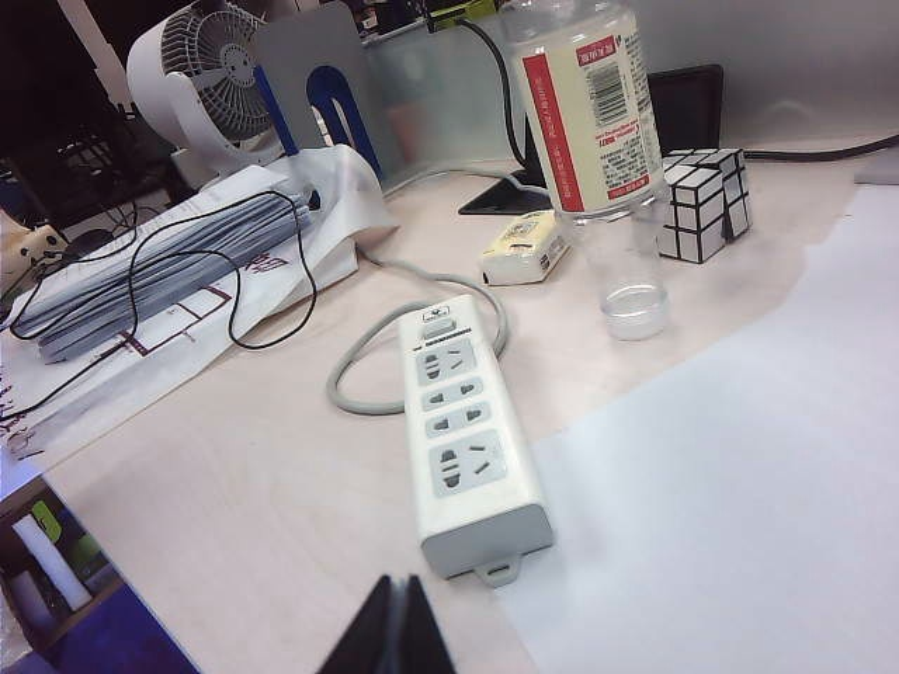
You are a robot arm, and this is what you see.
Straight-line distance, the bottle at pixel column 579, row 69 to the button at pixel column 441, row 326: 16.9 cm.
The distance from the camera to the fan comes out to 90.5 cm.
Of the pair the bottle and the button at pixel column 441, row 326, the one farther out is the button.
The width across the power strip works out to 5.3 cm.
